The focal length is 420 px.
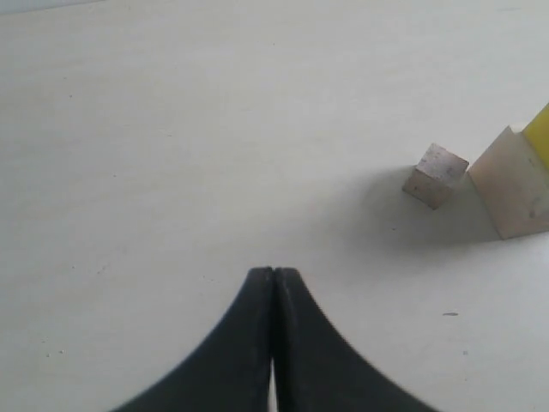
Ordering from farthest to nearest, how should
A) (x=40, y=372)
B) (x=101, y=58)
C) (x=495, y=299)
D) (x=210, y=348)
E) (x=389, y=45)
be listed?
(x=389, y=45) > (x=101, y=58) > (x=495, y=299) > (x=40, y=372) > (x=210, y=348)

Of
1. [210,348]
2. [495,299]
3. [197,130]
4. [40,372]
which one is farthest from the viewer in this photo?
[197,130]

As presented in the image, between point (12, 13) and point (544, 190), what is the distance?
60.5 centimetres

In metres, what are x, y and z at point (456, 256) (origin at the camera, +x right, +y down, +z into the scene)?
(0.173, 0.065, 0.401)

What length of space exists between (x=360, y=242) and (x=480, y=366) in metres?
0.139

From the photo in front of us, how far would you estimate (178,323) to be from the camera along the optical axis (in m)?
0.354

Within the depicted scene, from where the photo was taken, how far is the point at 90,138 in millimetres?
437

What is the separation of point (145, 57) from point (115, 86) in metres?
0.053

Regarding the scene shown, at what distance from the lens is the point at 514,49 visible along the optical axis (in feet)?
1.787

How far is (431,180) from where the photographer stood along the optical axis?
396 mm

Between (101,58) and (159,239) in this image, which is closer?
(159,239)

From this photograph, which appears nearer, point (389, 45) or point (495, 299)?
point (495, 299)

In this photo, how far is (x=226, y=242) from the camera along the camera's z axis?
1.284 feet

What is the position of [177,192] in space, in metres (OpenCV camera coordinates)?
(-0.093, 0.006, 0.414)

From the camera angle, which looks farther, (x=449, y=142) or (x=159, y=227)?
(x=449, y=142)

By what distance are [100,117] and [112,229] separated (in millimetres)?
134

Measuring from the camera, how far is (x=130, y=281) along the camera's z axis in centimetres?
36.8

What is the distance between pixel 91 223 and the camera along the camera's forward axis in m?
0.392

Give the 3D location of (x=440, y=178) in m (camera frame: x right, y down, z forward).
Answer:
(0.155, -0.007, 0.393)

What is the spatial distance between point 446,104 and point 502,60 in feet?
0.373

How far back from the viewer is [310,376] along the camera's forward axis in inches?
2.67

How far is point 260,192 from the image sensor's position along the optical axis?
420mm

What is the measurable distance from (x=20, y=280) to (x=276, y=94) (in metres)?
0.311
